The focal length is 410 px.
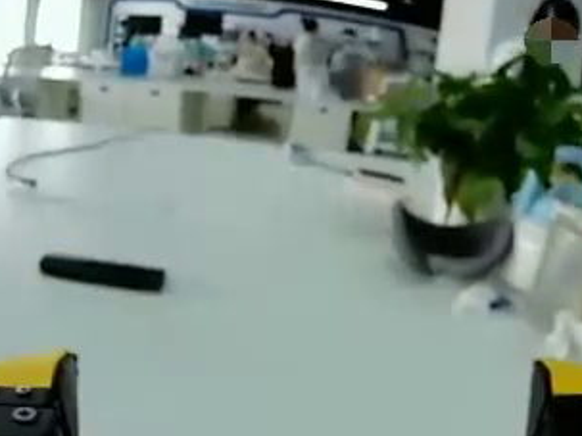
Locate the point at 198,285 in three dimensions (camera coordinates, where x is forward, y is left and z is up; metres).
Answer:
(0.438, 0.101, -0.076)

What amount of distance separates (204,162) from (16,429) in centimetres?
85.8

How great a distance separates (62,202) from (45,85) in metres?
2.670

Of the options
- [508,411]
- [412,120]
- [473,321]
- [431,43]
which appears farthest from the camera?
[431,43]

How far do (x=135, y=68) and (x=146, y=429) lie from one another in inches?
139.99

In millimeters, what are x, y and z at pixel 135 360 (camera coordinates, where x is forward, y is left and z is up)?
(312, 130, -123)

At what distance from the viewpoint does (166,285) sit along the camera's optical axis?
0.428 m

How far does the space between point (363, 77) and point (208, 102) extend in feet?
5.161

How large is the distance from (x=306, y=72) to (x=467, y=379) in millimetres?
3371

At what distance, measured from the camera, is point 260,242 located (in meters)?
0.555

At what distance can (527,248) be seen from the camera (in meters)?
0.452

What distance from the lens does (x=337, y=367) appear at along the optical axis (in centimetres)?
34.0

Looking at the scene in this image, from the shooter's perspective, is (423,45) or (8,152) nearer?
(8,152)

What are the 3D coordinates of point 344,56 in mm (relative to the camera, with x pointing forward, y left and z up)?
(3394, -481, 1433)

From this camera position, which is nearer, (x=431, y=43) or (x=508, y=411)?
(x=508, y=411)

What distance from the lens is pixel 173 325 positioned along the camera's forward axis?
0.365 meters

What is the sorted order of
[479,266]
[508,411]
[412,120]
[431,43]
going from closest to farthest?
[508,411], [479,266], [412,120], [431,43]

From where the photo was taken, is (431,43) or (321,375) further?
(431,43)

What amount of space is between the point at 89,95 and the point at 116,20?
3330 millimetres

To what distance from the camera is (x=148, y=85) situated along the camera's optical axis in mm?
2657

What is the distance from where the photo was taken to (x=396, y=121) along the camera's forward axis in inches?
24.17

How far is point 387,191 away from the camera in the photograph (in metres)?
0.858

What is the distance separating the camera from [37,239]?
457 mm
